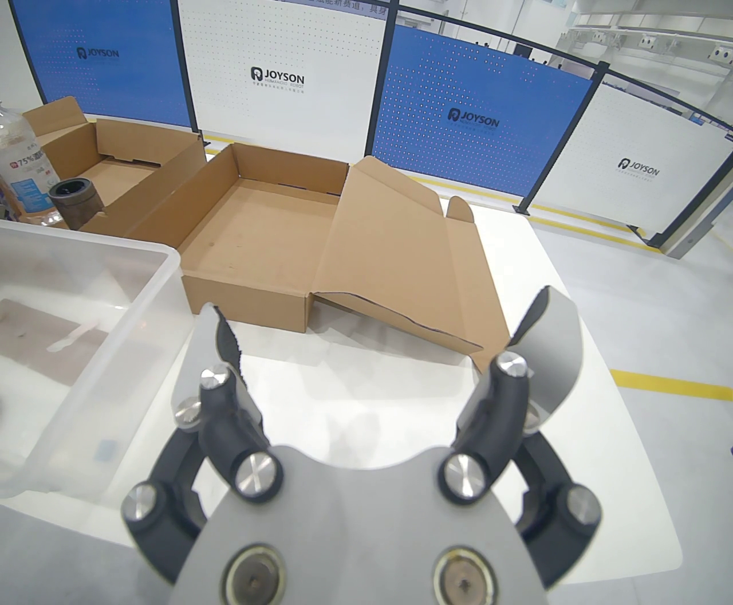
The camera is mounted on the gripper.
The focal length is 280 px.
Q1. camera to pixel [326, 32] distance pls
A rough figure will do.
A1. 1.75 m

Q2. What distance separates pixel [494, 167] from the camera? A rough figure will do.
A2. 2.22 m

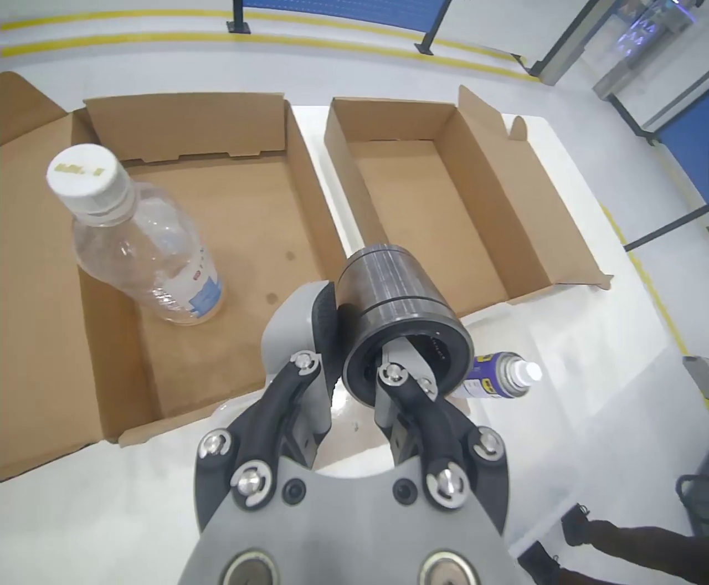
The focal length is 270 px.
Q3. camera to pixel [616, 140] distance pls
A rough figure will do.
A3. 2.55 m

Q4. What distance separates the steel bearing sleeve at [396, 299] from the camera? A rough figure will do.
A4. 0.11 m

